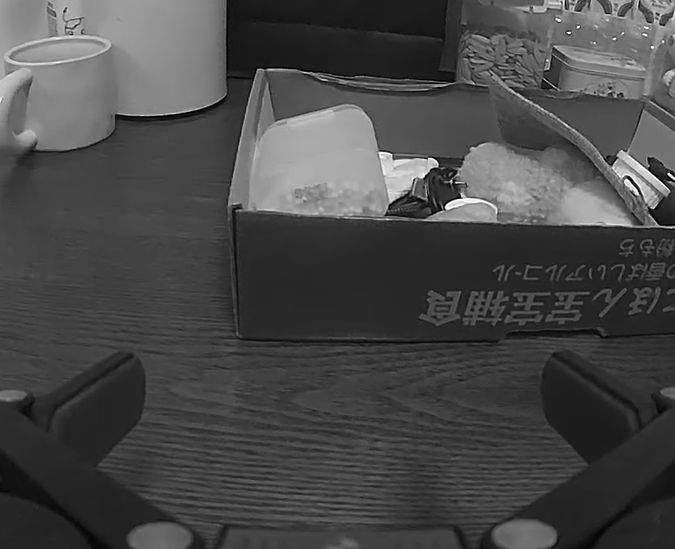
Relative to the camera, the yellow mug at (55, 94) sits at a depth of forty-four centimetres.
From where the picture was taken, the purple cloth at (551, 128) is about thirty-five centimetres away.
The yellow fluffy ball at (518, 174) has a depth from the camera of thirty-seven centimetres.
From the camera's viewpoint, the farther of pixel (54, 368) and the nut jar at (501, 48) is the nut jar at (501, 48).
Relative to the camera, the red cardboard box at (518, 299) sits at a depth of twenty-nine centimetres.
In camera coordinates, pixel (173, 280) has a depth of thirty-four centimetres.
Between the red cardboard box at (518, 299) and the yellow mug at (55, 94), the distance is thirty-eight centimetres.
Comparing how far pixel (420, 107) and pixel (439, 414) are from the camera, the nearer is pixel (439, 414).
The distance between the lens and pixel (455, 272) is twenty-eight centimetres.
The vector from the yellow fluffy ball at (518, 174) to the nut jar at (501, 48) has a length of thirty-two centimetres.
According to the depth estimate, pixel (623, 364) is thirty centimetres from the camera.
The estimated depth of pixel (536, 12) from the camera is fifty-nine centimetres.
